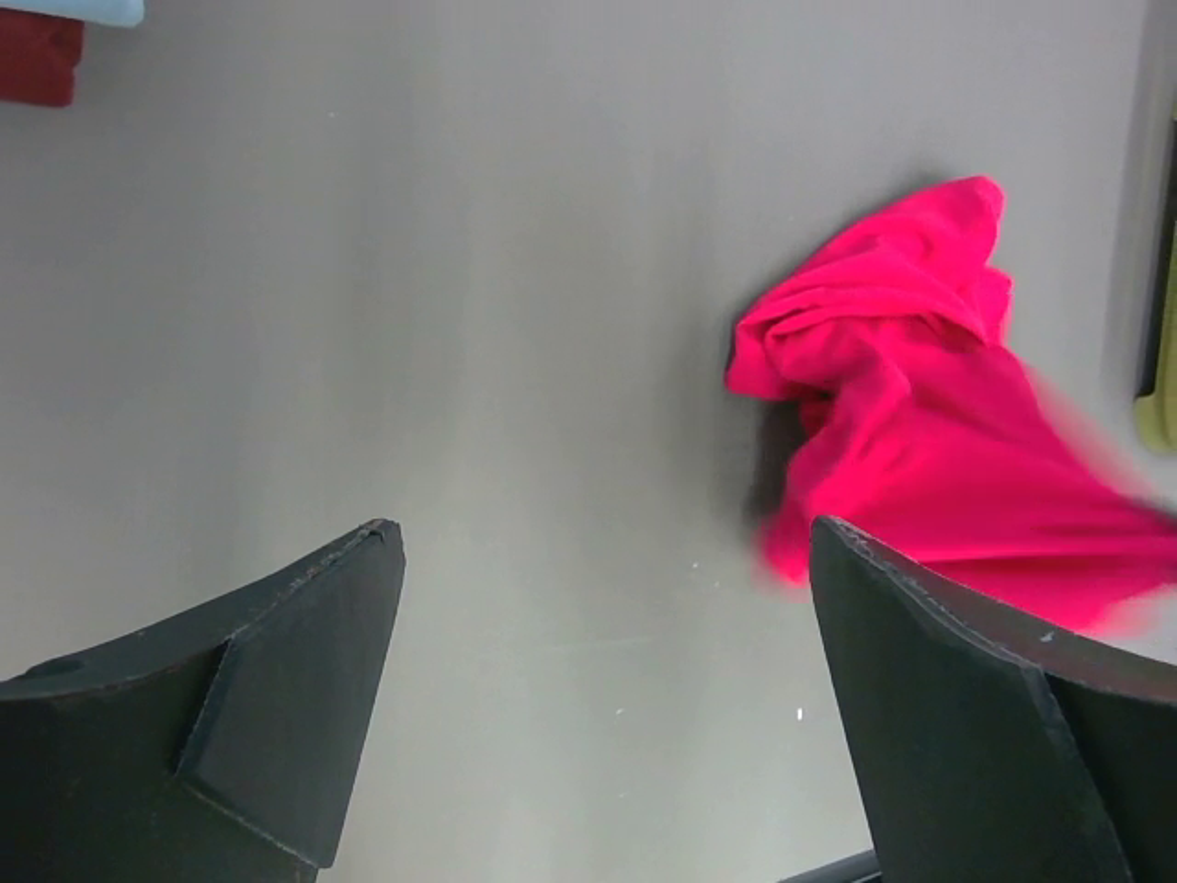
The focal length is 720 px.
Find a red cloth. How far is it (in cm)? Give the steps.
Position in the image: (933, 449)
Endpoints: (762, 537), (1036, 394)
Apparent size = √((1036 − 762)² + (537 − 394)²) = 309 px
Physical size ≈ 17.3 cm
Depth = focal length × physical size / apparent size = 720 × 17.3 / 309 = 40.3 cm
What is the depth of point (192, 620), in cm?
9.2
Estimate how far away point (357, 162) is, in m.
0.309
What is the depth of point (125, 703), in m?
0.065
